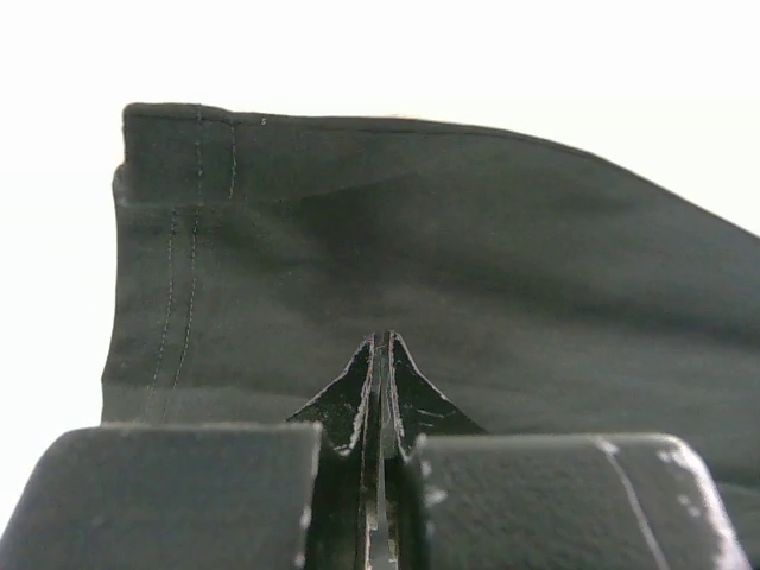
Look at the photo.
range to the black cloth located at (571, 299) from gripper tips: 7.5 centimetres
